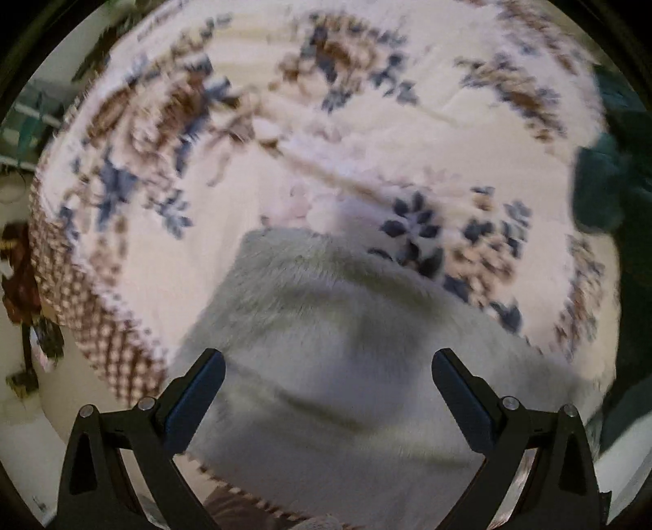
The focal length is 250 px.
Please tell me the depth of the surface at (324, 428) as seen from the camera. I need it in m. 0.246
Please report the distance between the lens and the surface at (214, 224). I need it in m. 0.226
Estimate how far from the lens the surface at (342, 257) is. I need it in m. 0.230
What's the camera's distance to the surface at (426, 453) (m)? 0.253
The surface at (531, 296) and the surface at (324, 428): distance (m)? 0.307
